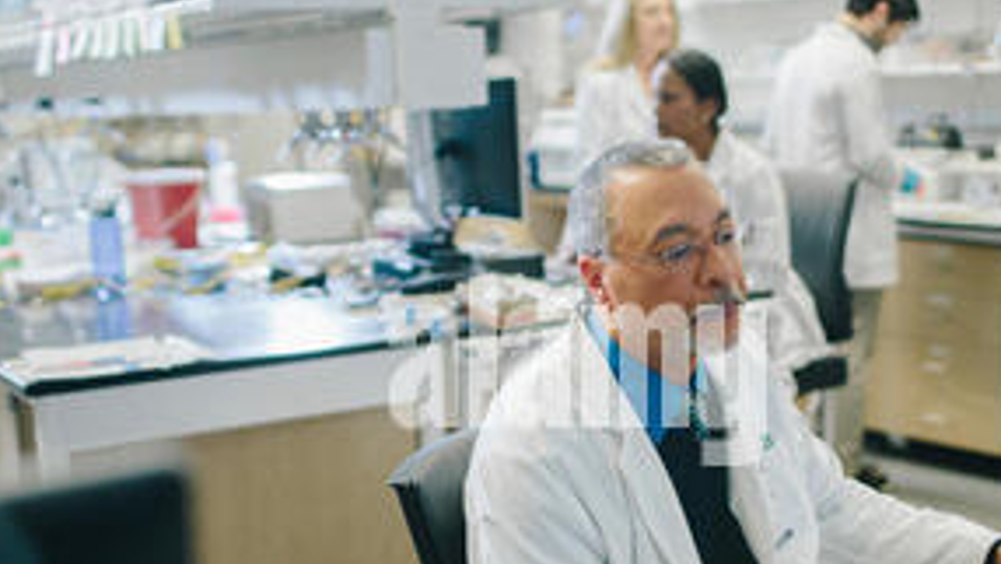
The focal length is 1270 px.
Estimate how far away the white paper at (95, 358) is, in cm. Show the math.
Endpoints: (8, 367), (204, 348)
Real span ≈ 37.9 cm
Apparent span = sqrt((204 - 8)^2 + (367 - 348)^2) = 197 px
Distance from the camera = focal length * real span / apparent span = 1270 * 37.9 / 197 = 244.3 cm
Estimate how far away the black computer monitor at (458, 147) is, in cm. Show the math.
Endpoints: (497, 76), (496, 217)
Real span ≈ 35.8 cm
Apparent span = sqrt((497 - 496)^2 + (217 - 76)^2) = 141 px
Distance from the camera = focal length * real span / apparent span = 1270 * 35.8 / 141 = 322.5 cm
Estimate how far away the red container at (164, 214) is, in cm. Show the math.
Endpoints: (174, 168), (174, 249)
Real span ≈ 26.7 cm
Apparent span = 249 - 168 = 81 px
Distance from the camera = focal length * real span / apparent span = 1270 * 26.7 / 81 = 418.6 cm
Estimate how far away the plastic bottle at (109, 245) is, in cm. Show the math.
Endpoints: (104, 206), (112, 295)
Real span ≈ 25.1 cm
Apparent span = sqrt((112 - 104)^2 + (295 - 206)^2) = 89 px
Distance from the camera = focal length * real span / apparent span = 1270 * 25.1 / 89 = 358.2 cm
